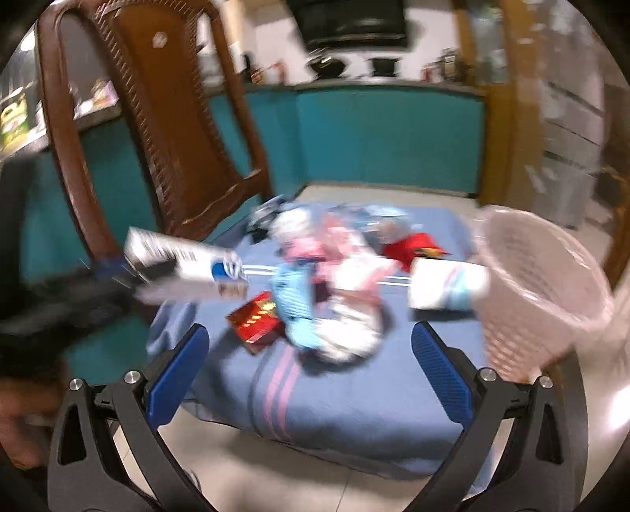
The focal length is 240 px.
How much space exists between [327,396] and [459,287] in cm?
17.6

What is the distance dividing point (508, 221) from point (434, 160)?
1286 millimetres

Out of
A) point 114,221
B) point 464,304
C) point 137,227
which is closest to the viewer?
point 464,304

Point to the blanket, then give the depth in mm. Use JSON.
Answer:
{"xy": [354, 394], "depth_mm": 193}

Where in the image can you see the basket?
(540, 292)

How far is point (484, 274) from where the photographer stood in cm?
21.7

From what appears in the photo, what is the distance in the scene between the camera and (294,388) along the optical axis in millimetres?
208

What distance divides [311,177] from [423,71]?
1.286 meters

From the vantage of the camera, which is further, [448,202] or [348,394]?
[448,202]

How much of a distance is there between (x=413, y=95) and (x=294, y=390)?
1.618 metres

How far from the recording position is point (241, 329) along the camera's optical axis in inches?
9.80

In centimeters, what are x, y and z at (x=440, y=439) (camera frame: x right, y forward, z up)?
(11.4, 14.5, -16.2)

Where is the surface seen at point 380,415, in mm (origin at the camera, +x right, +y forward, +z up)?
(60, 172, -139)

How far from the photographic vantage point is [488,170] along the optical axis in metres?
1.165

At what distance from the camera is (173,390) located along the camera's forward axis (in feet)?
0.233

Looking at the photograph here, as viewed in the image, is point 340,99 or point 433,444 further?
point 340,99

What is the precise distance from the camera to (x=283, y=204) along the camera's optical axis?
0.547 meters

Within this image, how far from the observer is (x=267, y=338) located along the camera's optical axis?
24.8cm

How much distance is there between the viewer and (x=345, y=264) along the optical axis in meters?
0.228
